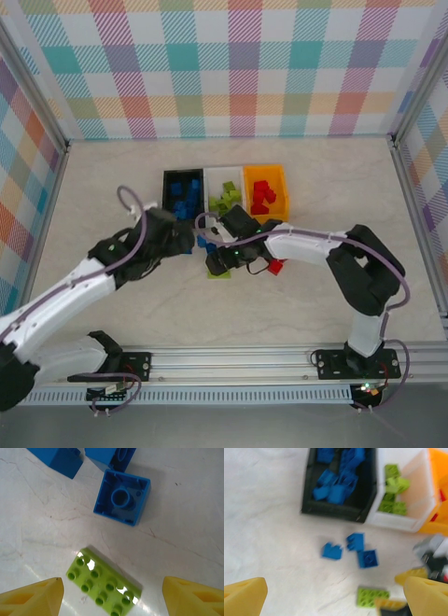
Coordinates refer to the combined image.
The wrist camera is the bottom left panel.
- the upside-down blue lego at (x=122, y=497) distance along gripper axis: 4 centimeters.
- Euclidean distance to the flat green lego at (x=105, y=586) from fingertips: 2 centimeters.
